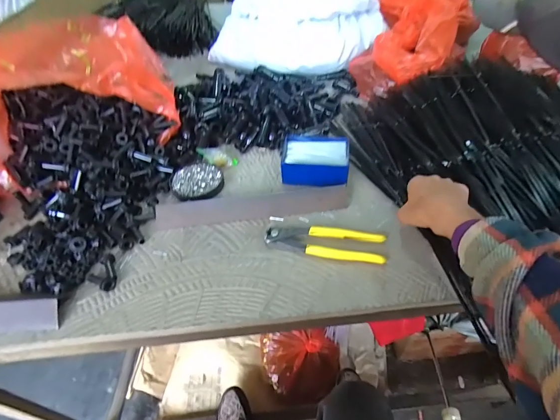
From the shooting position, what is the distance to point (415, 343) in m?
0.99

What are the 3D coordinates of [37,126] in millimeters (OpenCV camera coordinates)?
(-406, -142, 603)

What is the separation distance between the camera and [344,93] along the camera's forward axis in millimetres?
769

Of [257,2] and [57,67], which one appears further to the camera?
[257,2]

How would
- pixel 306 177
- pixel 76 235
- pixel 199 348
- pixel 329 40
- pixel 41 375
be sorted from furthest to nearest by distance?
pixel 41 375 > pixel 199 348 > pixel 329 40 > pixel 306 177 > pixel 76 235

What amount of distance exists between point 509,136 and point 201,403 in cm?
100.1

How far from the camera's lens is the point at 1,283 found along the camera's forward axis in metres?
0.46

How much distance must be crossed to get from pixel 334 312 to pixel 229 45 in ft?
2.43

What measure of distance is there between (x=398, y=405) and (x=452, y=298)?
0.69 m

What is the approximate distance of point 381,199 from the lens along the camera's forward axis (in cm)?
51.2

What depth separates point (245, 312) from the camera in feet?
1.33

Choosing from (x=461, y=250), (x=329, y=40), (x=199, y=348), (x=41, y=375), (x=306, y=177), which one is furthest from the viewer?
(x=41, y=375)

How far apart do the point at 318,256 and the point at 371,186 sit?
0.16 meters

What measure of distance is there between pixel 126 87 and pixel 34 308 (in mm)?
350

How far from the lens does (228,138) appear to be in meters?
0.65

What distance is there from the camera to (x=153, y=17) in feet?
3.22

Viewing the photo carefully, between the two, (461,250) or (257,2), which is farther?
(257,2)

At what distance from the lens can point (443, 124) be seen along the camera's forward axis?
53.7 cm

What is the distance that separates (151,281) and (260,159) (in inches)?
11.17

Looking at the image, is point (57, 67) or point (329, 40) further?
point (329, 40)

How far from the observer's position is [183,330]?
0.40m

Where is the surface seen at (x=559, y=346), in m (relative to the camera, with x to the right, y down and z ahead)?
(0.201, 0.098, 0.226)

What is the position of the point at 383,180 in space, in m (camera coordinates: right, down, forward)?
(0.167, -0.048, 0.529)
